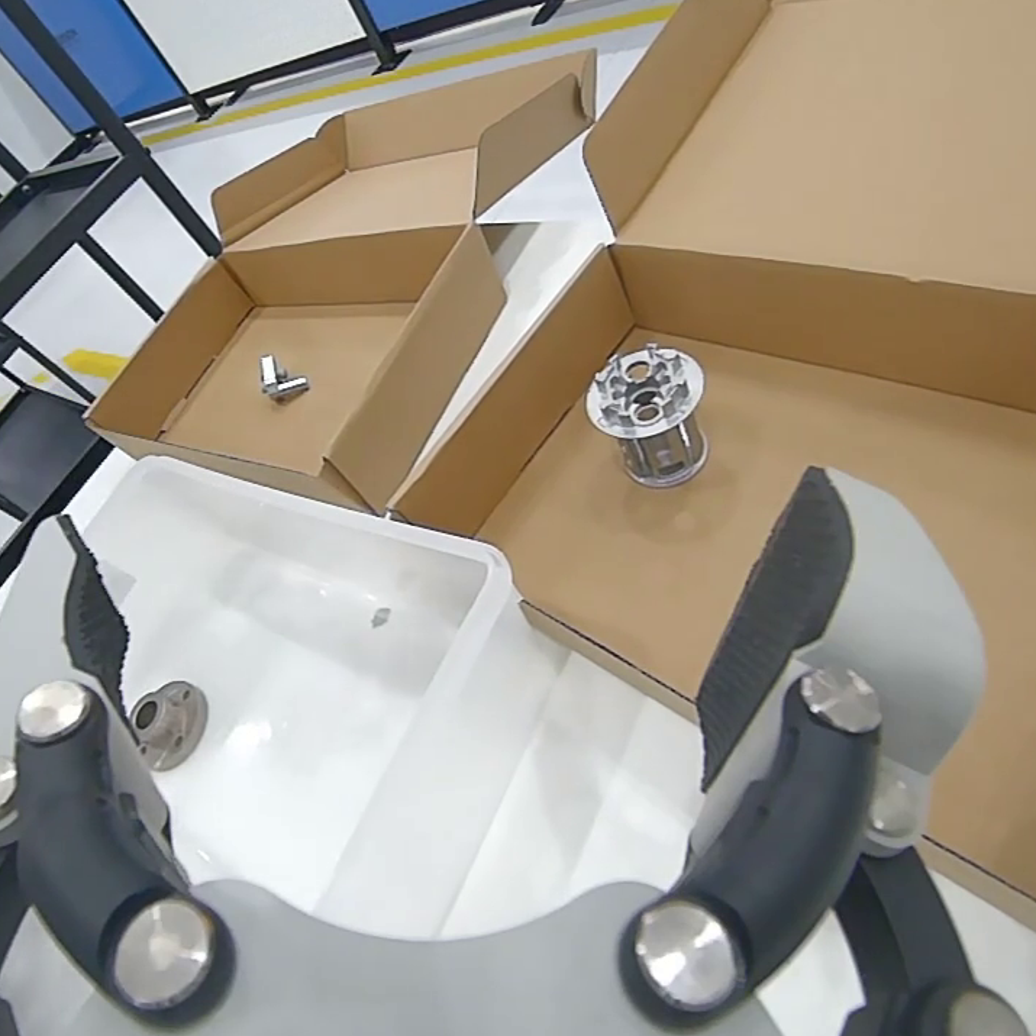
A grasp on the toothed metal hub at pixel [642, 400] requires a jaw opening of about 4.9cm.
